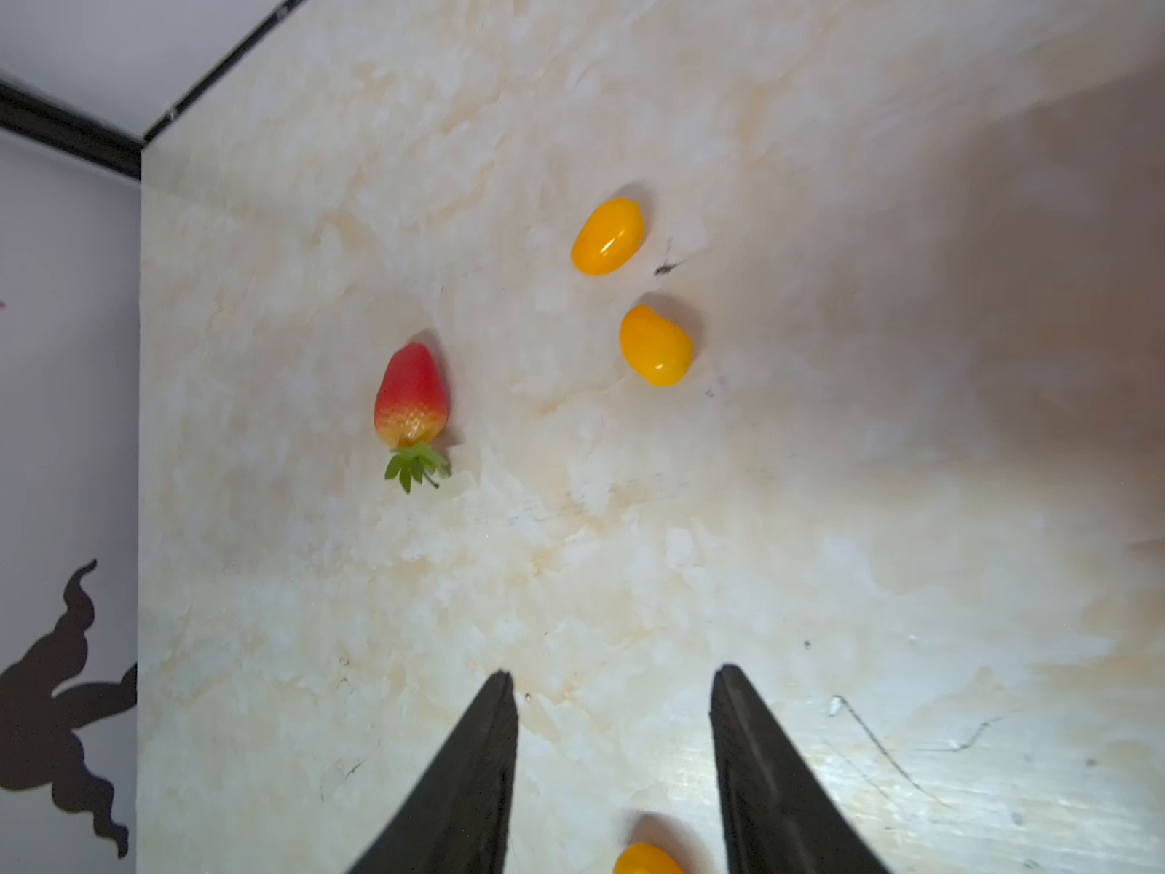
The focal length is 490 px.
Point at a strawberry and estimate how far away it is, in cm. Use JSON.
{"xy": [411, 402], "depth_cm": 26.2}
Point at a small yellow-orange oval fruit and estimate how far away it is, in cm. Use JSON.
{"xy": [610, 238], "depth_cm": 22.3}
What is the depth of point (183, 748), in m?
0.40
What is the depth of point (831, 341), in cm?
19.6
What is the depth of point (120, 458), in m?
0.49
